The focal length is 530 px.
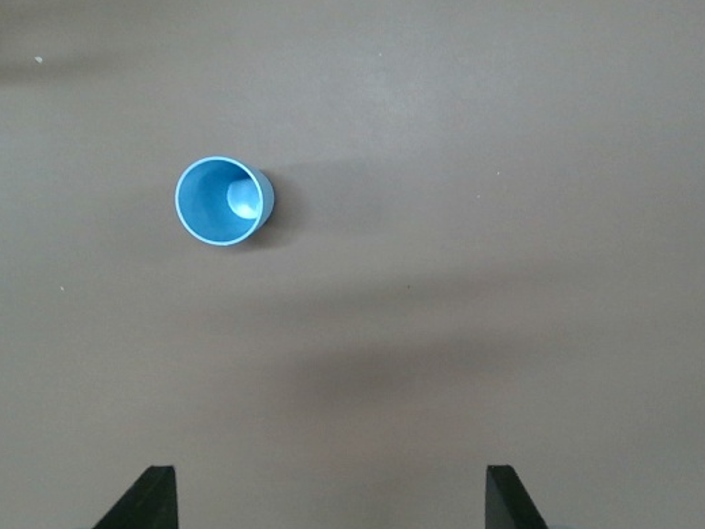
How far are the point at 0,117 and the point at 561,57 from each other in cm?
57.9

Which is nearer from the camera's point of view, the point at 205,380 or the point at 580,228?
the point at 580,228

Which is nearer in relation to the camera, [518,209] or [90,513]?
[518,209]

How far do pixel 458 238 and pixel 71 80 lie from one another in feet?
1.421

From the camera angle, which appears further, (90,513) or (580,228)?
(90,513)

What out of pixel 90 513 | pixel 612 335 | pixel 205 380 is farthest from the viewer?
pixel 90 513

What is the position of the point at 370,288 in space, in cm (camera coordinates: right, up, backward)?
(2.0, -2.6, -57.1)

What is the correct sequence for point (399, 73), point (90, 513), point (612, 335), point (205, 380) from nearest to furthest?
point (399, 73)
point (612, 335)
point (205, 380)
point (90, 513)

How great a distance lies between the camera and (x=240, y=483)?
0.624 metres

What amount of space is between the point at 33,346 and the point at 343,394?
36.1 cm

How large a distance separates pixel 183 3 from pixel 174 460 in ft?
1.653

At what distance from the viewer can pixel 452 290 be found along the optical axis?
0.566 m

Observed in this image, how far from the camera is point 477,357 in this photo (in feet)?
1.898

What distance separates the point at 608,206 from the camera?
1.770 feet

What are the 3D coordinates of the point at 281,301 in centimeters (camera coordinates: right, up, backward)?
(-7.8, -4.1, -58.0)

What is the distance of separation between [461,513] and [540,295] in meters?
0.279

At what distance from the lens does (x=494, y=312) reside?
568mm

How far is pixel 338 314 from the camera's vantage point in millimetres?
579

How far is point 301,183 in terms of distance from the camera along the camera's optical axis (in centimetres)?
55.5

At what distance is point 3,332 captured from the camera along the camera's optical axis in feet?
1.984

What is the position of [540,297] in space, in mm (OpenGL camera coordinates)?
(203, -36, -562)

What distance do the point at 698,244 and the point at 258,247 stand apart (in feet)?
1.534

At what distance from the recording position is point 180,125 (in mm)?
552
